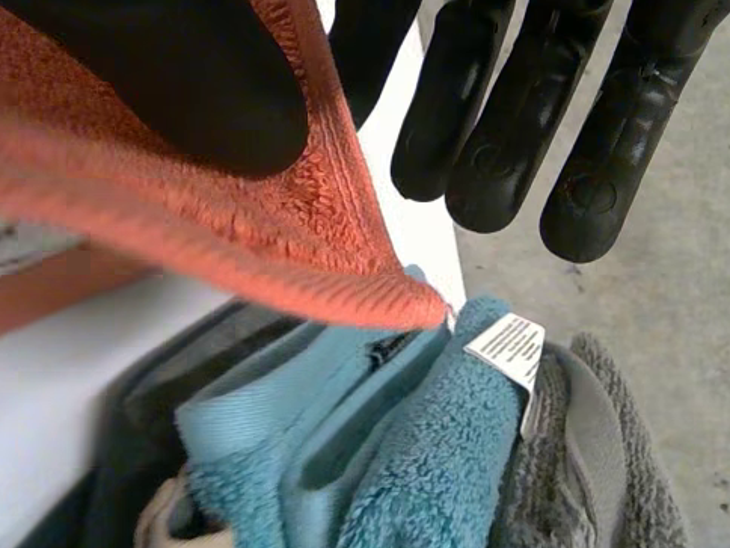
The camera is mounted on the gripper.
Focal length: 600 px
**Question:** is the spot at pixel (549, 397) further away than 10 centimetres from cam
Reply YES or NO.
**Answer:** YES

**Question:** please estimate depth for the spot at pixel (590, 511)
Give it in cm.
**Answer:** 16.1 centimetres from the camera.

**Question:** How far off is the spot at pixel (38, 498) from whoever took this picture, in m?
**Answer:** About 0.174 metres from the camera.

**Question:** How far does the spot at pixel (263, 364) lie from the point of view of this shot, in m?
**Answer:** Roughly 0.176 metres.

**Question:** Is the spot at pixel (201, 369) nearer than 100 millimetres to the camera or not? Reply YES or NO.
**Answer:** NO

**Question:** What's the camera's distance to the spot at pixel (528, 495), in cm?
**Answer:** It's about 17.0 centimetres away.

